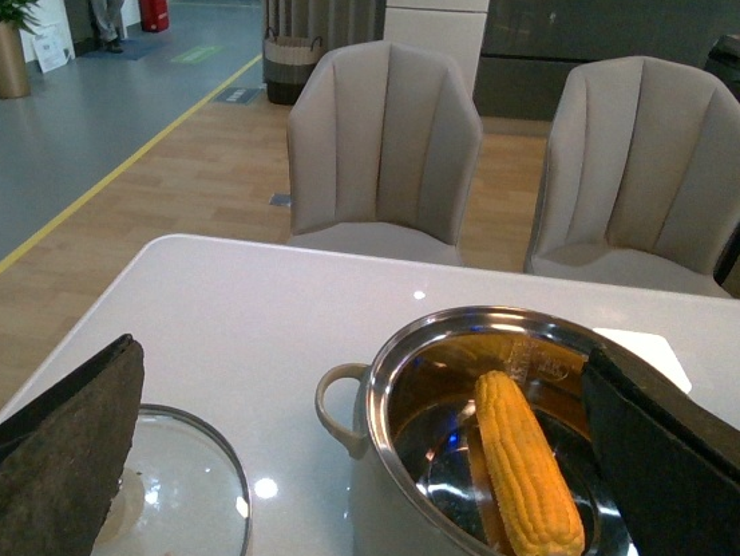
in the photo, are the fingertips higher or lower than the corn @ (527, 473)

Higher.

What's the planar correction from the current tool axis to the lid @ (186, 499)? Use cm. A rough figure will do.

Left: 12 cm, then down: 35 cm.

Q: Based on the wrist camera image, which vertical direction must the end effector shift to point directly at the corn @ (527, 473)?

Down.

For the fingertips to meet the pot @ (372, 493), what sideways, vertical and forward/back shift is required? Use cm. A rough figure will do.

Right: 3 cm, then down: 25 cm, then forward: 15 cm.

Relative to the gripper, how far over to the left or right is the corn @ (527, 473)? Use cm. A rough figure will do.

Right: 15 cm.

